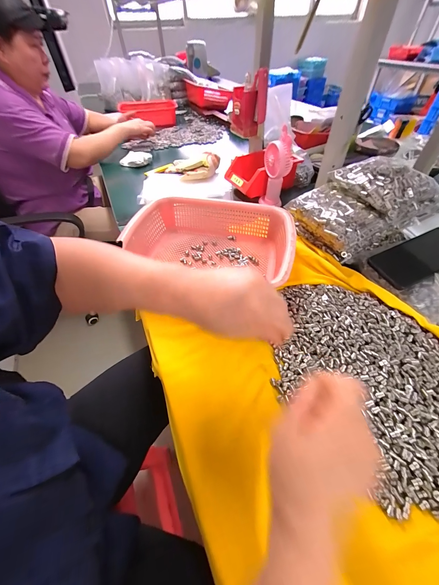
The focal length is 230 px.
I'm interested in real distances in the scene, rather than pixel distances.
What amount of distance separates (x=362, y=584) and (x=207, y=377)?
0.231 metres

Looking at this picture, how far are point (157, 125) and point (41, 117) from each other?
0.589 meters

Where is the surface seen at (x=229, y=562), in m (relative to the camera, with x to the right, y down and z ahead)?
(0.009, 0.229, 0.198)

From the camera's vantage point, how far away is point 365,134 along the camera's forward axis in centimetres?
82.1

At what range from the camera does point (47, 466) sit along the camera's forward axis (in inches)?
7.59

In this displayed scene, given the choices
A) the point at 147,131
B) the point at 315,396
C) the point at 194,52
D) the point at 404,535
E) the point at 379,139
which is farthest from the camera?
the point at 194,52

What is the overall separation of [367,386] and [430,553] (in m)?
0.147

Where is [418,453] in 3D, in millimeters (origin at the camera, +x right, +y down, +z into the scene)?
(221, 178, 258)

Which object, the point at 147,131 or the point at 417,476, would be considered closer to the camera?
the point at 417,476

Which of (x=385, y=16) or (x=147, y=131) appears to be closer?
(x=385, y=16)

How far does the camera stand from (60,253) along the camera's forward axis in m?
0.247

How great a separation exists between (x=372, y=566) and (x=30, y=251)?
43.9cm

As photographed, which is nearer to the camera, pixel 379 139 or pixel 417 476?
pixel 417 476

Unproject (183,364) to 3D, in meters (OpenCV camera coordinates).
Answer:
(-0.052, 0.103, 0.336)

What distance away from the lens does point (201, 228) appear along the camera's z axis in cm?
52.9

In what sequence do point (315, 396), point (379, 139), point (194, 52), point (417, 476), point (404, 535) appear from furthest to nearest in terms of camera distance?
point (194, 52), point (379, 139), point (417, 476), point (404, 535), point (315, 396)

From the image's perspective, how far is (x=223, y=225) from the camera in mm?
514

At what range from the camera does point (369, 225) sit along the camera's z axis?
1.321 feet

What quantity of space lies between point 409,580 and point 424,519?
0.054m

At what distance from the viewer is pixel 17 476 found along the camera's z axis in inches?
6.88

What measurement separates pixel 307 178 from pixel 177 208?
0.424 metres

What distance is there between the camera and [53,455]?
0.200 m

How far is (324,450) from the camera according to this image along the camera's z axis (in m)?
0.150
